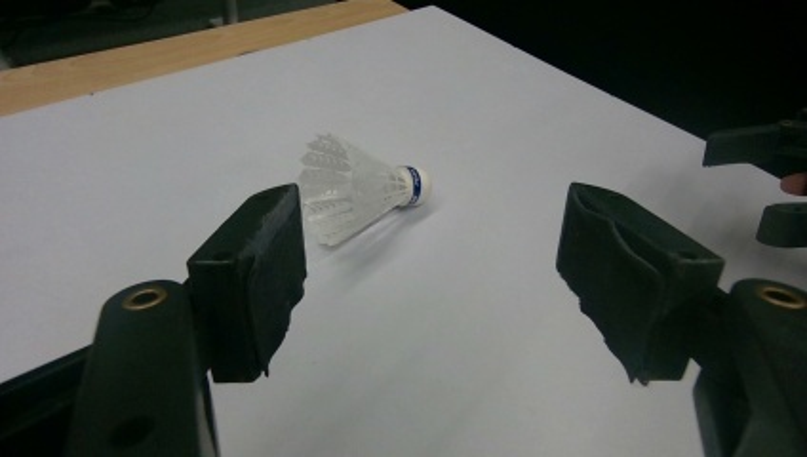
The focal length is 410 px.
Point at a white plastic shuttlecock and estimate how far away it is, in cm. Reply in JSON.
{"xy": [372, 189], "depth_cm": 23.9}
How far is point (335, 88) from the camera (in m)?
0.370
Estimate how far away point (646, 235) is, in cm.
7.8
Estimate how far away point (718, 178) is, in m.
0.367
